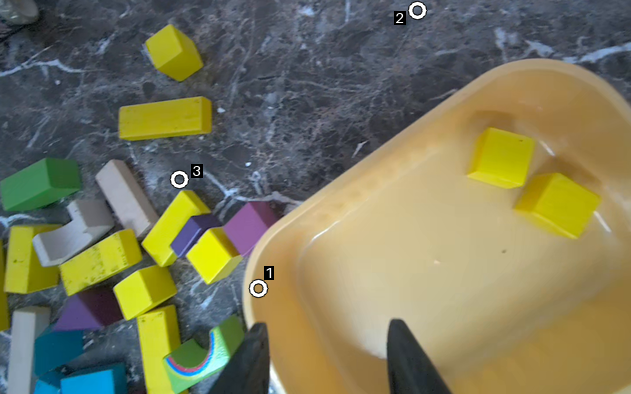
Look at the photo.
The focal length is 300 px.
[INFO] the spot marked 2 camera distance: 233 mm.
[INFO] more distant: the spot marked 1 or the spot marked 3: The spot marked 3.
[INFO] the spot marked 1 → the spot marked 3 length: 146 mm.
